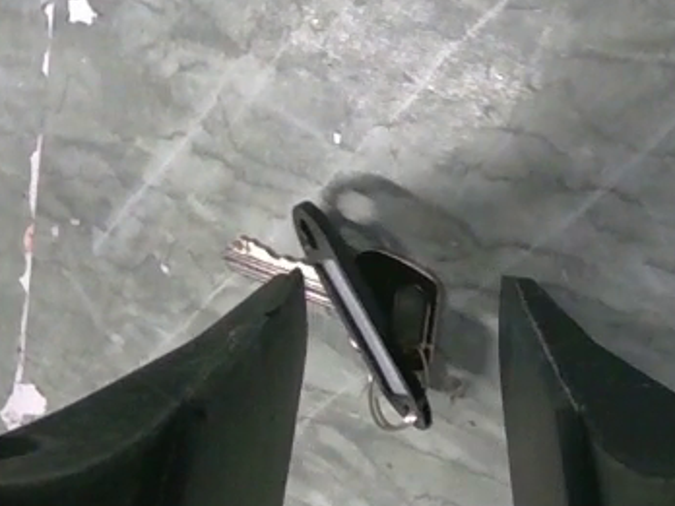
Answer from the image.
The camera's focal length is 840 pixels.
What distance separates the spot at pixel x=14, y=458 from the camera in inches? 3.0
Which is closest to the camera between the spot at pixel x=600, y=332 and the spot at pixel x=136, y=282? spot at pixel x=600, y=332
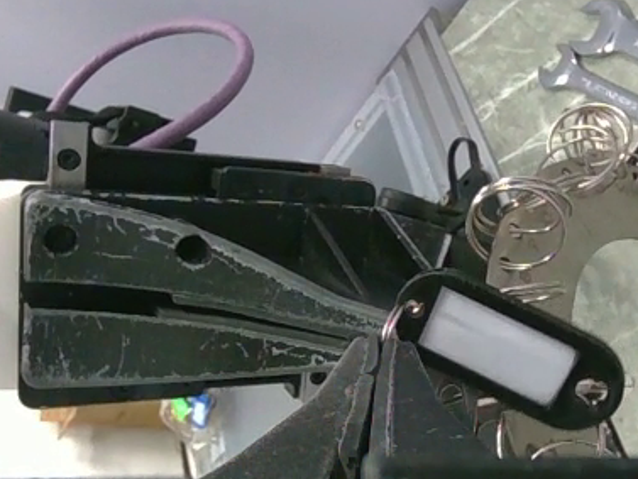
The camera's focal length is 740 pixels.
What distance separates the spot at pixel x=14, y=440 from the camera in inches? 107.4
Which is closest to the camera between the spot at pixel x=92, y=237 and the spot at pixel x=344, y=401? spot at pixel x=344, y=401
